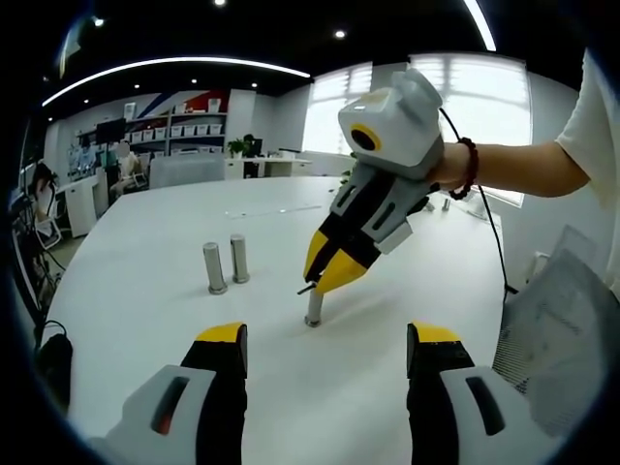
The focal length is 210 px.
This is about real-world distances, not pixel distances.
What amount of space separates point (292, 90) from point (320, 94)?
119.4 centimetres

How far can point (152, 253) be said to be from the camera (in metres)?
0.276

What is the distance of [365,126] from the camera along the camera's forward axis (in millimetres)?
126

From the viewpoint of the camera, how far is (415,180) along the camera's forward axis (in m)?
0.149

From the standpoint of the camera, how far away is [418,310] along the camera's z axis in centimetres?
24.7

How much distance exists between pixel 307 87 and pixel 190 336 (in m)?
5.032

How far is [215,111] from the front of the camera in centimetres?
382.6

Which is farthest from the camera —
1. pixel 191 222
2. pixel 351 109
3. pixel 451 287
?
pixel 191 222

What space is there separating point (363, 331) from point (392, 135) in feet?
0.643

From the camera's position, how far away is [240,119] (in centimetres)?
429.9

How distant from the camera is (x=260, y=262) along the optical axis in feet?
1.040

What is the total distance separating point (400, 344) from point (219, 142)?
537.3 centimetres

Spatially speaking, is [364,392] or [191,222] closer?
[364,392]

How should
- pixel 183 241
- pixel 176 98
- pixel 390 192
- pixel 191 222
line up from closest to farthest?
pixel 390 192 < pixel 183 241 < pixel 191 222 < pixel 176 98

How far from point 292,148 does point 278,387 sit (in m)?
4.918

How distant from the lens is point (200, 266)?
0.275m

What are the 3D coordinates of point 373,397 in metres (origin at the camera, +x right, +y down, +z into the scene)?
(0.042, 0.140, 0.133)

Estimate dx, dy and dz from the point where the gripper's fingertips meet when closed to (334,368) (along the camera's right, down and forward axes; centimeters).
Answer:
(0.6, 6.4, 4.6)

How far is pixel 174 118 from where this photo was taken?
3.255 metres

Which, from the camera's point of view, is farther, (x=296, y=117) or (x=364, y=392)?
(x=296, y=117)

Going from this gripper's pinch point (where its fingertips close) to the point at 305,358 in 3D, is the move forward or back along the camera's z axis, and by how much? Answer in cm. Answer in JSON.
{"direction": "forward", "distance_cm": 5.3}

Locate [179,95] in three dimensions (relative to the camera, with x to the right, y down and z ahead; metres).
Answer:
(-3.611, -3.509, 3.205)

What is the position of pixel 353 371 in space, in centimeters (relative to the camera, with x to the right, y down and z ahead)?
(2.7, 12.6, 16.0)

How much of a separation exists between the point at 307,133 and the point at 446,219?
398.4cm

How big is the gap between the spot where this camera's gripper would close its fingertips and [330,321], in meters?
0.112

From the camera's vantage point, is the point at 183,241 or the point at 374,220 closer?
the point at 374,220

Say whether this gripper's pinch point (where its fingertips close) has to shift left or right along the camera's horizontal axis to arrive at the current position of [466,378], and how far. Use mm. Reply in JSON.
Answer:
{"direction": "right", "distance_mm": 48}
